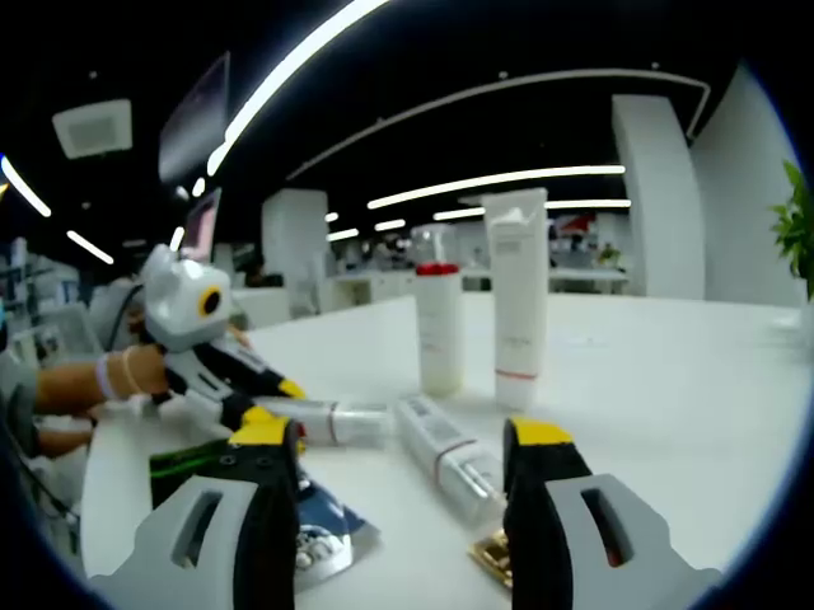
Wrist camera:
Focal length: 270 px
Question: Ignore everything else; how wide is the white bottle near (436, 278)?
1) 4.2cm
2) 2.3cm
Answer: 1

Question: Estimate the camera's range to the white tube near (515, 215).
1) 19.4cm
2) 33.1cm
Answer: 1

